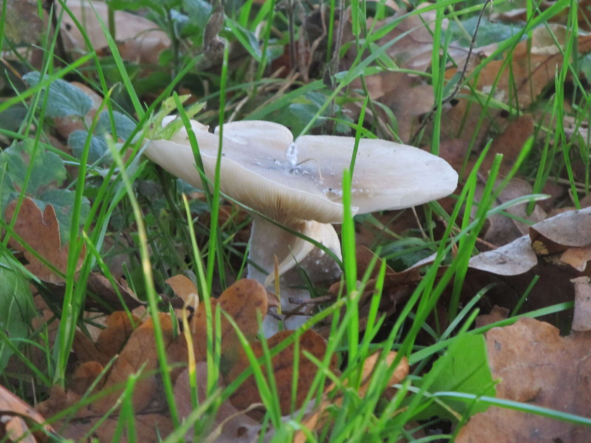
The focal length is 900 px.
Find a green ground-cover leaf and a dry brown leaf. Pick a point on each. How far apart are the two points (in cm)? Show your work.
Green ground-cover leaf: pixel (461, 377), depth ≈ 26.2 cm
Dry brown leaf: pixel (282, 370), depth ≈ 26.3 cm
Offset in the image plane ≈ 5.2 cm
Depth offset = 26.3 - 26.2 = 0.1 cm
Distance = √(offset in the image plane² + depth offset²) = √(5.2² + 0.1²) = 5.2 cm
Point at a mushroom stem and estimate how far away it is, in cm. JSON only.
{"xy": [289, 261], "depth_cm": 35.1}
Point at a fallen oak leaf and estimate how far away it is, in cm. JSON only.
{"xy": [136, 362], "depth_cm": 26.6}
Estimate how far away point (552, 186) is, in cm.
45.1
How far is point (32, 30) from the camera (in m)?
0.464
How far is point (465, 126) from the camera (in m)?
0.490
